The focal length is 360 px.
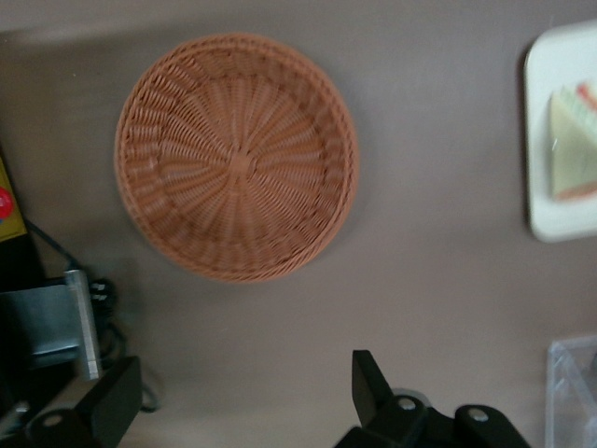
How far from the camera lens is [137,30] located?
44.8 cm

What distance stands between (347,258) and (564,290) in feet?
1.07

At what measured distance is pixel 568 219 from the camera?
1.647ft

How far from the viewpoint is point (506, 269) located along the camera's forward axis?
0.52 m

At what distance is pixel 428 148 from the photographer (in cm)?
48.2

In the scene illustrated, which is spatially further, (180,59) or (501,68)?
(501,68)

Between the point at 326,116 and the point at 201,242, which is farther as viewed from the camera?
the point at 201,242

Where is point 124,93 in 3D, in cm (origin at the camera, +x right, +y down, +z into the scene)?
(-22.8, -17.4, 46.5)

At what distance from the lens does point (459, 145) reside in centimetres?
48.1

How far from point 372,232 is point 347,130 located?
0.515 ft

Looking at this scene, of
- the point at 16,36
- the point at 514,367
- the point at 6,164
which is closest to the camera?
the point at 16,36

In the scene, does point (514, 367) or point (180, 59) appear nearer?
point (180, 59)

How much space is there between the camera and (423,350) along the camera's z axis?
55.4 cm

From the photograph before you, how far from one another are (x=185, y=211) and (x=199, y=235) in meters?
0.04

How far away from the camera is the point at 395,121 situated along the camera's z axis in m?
0.47

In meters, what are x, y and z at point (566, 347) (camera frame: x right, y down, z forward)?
(0.408, 0.183, 0.553)

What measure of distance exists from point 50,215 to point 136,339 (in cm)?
21.7

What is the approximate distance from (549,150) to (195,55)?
46.6 centimetres

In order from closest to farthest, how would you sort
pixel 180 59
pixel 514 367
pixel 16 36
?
pixel 180 59
pixel 16 36
pixel 514 367

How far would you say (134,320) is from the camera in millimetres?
540

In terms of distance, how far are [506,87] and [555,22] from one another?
0.293 ft

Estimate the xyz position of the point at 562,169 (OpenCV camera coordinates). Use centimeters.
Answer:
(35.3, -8.0, 48.5)

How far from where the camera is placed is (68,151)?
482mm
